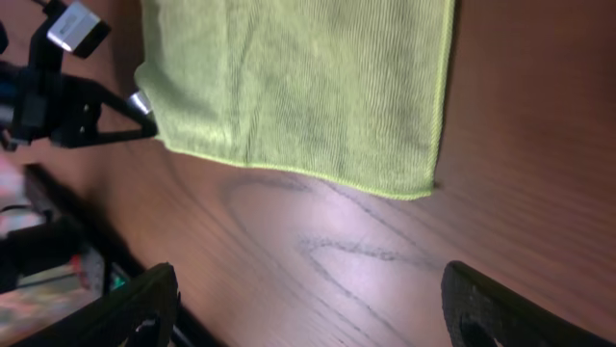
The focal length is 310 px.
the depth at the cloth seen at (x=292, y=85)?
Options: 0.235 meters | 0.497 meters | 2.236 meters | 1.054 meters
0.235 meters
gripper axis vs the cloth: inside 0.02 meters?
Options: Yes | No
No
